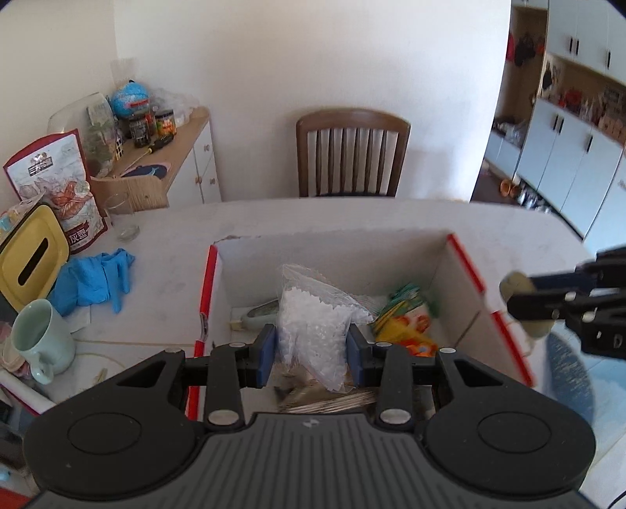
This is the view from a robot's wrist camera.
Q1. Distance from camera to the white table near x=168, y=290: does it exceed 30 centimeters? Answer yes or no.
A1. yes

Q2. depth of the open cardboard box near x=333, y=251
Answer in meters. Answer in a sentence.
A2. Along the camera's viewing axis, the open cardboard box near x=333, y=251 is 0.329 meters out.

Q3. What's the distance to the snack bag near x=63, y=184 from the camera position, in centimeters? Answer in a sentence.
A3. In this image, the depth of the snack bag near x=63, y=184 is roughly 36.7 centimeters.

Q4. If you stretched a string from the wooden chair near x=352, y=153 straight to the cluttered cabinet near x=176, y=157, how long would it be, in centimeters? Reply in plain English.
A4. Straight-line distance, the wooden chair near x=352, y=153 to the cluttered cabinet near x=176, y=157: 70.4 centimeters.

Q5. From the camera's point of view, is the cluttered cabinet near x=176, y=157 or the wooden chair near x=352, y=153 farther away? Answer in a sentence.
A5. Between the wooden chair near x=352, y=153 and the cluttered cabinet near x=176, y=157, the more distant from the lens is the wooden chair.

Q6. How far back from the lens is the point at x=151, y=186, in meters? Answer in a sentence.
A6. The distance from the camera to the point at x=151, y=186 is 0.528 meters.

